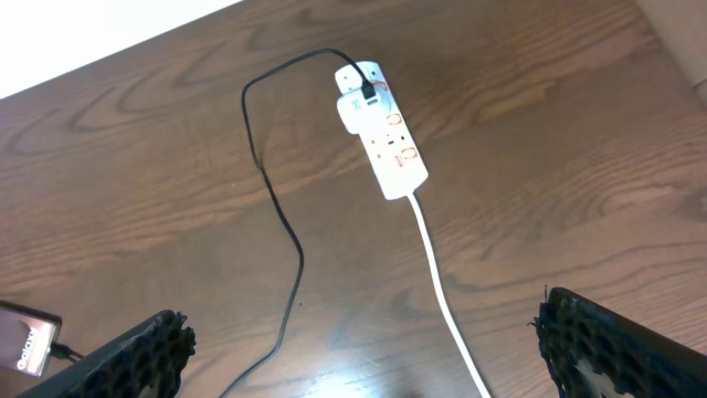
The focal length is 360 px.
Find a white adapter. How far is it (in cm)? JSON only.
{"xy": [371, 116], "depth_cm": 47.3}
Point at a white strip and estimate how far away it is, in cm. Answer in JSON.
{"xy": [411, 197], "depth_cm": 49.1}
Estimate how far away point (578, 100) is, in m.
0.497
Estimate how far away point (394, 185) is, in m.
0.479
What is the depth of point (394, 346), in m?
0.460
